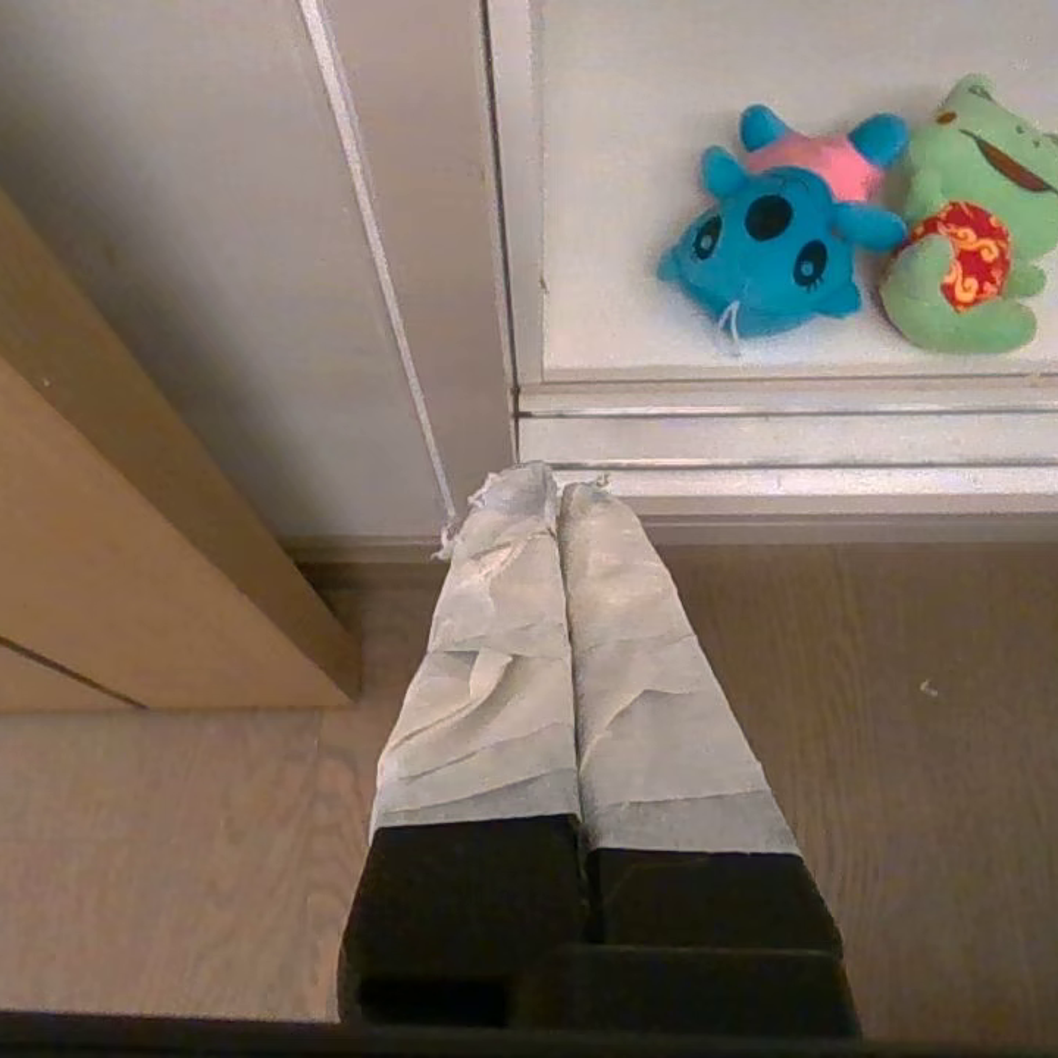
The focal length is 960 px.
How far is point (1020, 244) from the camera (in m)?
0.685
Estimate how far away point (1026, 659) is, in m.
0.717
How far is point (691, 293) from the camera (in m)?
0.721
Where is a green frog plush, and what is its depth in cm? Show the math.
Position in the image: (980, 174)
Edge pixels: (957, 352), (992, 94)
Size in the image = sqrt((992 - 957)**2 + (352 - 94)**2) = 260 px
Real size ~ 18.7 cm
Distance from the camera = focal length * real size / size in the image = 960 * 18.7 / 260 = 69.0 cm
